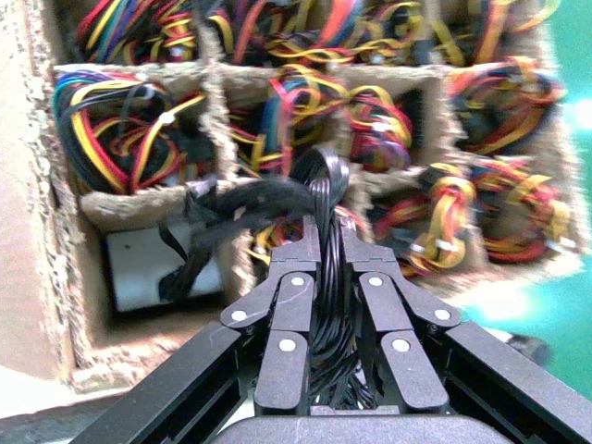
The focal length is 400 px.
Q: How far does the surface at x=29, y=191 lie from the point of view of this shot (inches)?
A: 8 in
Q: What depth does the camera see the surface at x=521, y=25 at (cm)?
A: 34 cm
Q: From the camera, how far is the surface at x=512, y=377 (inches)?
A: 3 in
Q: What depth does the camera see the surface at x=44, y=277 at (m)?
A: 0.20 m
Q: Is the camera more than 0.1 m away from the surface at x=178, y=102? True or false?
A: true
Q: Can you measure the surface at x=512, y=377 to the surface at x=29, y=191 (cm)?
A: 22 cm
